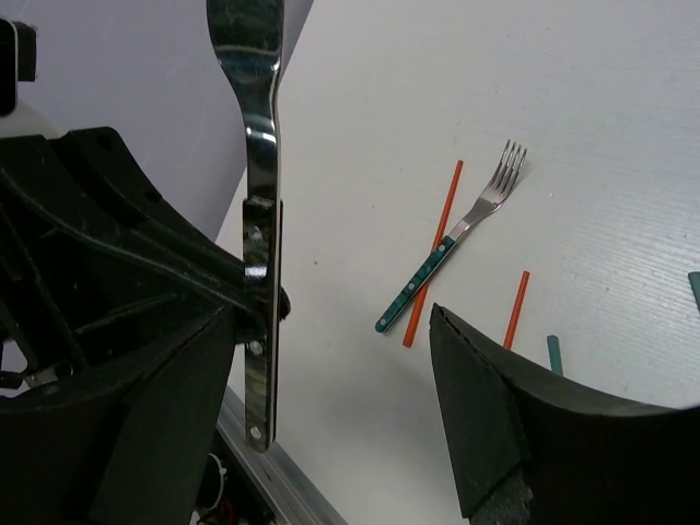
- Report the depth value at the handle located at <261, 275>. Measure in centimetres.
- 15 cm
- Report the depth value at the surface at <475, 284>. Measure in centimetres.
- 38 cm
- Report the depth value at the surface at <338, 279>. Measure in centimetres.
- 49 cm
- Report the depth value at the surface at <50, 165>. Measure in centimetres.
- 16 cm
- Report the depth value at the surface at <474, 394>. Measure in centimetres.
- 10 cm
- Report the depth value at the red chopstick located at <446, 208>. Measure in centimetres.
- 41 cm
